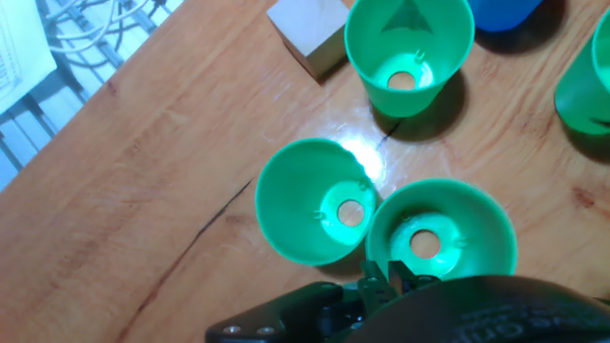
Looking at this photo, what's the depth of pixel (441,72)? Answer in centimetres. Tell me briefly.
33.0 cm from the camera.

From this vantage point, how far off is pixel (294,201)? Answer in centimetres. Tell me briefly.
Somewhere near 31.4 cm.

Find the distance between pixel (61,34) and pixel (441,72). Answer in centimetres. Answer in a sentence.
The distance is about 35.8 cm.

